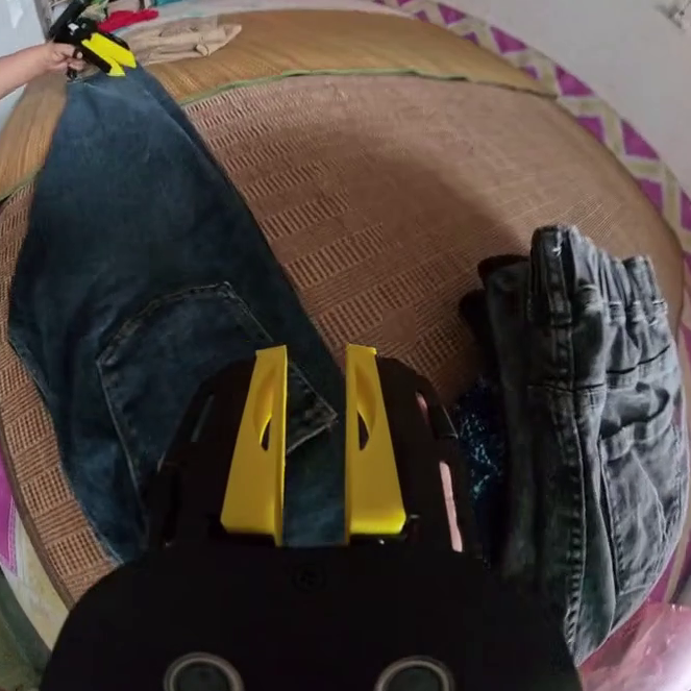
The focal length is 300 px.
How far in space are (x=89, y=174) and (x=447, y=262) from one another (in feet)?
1.672

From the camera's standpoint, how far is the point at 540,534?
0.192 meters

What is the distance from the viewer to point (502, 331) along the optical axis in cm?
24.7

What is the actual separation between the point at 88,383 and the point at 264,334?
16.5cm

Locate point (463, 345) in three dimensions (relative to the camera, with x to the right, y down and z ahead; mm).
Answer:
(126, 0, 305)

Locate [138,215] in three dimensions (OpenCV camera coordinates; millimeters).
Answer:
(-236, -152, 270)

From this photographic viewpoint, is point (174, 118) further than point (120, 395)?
Yes

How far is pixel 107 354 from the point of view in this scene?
20.6cm

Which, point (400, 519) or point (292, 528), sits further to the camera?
point (292, 528)

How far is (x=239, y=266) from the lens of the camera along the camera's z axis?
26.7 centimetres

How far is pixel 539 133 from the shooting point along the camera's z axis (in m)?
0.644

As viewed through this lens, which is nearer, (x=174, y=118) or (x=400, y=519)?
(x=400, y=519)

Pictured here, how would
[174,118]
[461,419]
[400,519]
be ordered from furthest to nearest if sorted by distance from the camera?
[174,118]
[461,419]
[400,519]

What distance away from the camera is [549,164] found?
0.569 meters

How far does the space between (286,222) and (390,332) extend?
6.75 inches

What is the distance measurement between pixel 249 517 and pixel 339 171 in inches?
16.62

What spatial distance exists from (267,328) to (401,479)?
200 millimetres

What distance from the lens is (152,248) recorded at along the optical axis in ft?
0.848

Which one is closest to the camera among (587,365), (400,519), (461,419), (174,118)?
(400,519)

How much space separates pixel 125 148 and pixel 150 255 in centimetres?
24.2

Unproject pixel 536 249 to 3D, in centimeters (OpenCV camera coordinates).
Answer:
(16.0, -8.0, 21.3)

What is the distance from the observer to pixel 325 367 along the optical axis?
9.49 inches

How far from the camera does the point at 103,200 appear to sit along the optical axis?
270mm
